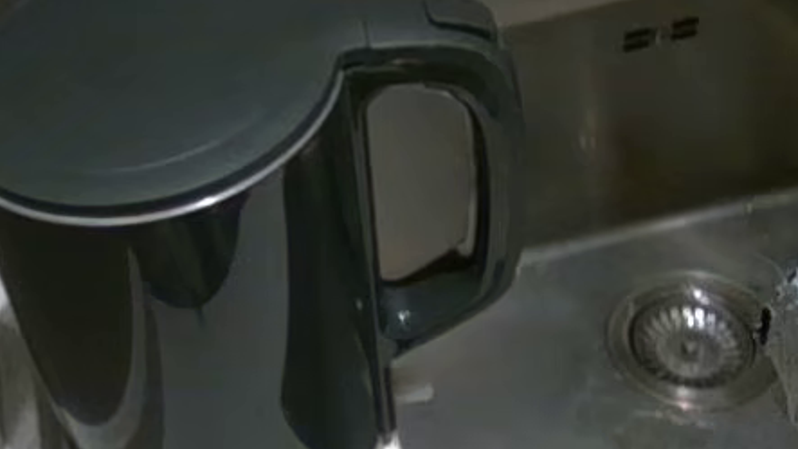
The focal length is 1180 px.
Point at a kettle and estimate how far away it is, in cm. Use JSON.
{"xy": [139, 116], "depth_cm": 34.7}
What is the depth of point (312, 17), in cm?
36.3
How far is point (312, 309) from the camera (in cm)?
38.1
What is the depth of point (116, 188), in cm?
33.2
